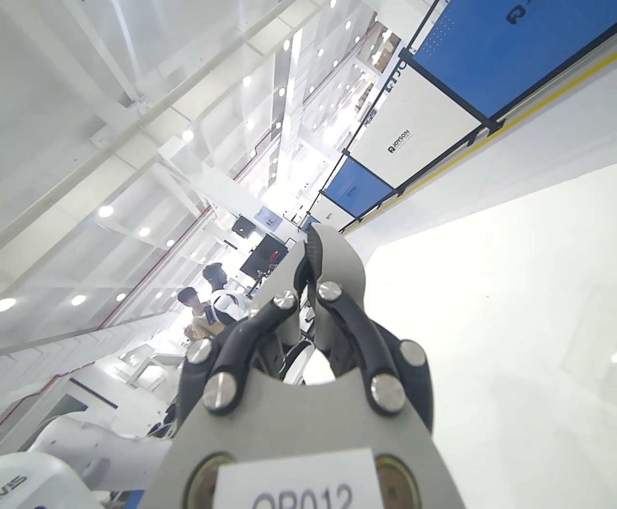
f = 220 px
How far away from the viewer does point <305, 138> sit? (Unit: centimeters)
I'd say 584.8 cm.
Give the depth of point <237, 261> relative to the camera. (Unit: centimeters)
The depth is 568.5 cm.
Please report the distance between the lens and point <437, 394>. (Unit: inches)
Approximately 13.0 in.
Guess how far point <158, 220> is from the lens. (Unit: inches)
Point <158, 220> sits about 178.1 in away.
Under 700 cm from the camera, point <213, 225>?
yes
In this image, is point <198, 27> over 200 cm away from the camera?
yes
